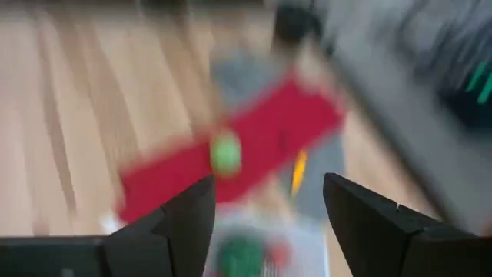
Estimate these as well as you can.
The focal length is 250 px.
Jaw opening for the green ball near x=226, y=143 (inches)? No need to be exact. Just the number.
2
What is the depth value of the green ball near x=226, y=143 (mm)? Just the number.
377
